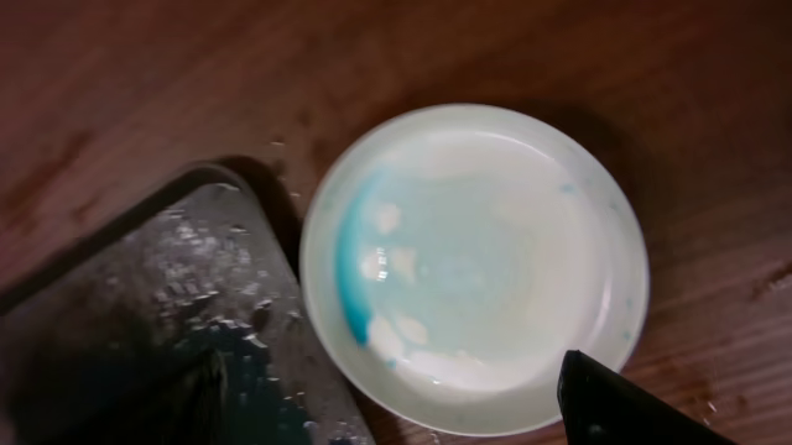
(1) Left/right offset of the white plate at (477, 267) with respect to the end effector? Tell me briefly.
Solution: That's 5.0 centimeters to the right.
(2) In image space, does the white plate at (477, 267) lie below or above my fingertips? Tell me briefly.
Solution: In the photo, the white plate at (477, 267) is above the fingertips.
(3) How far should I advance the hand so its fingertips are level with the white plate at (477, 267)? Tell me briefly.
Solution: About 13.6 centimeters.
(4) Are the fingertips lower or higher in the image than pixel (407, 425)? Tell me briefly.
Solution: In the image, the fingertips appear higher than pixel (407, 425).
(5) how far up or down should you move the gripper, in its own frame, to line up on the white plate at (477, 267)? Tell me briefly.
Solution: Move 5.4 centimeters down.
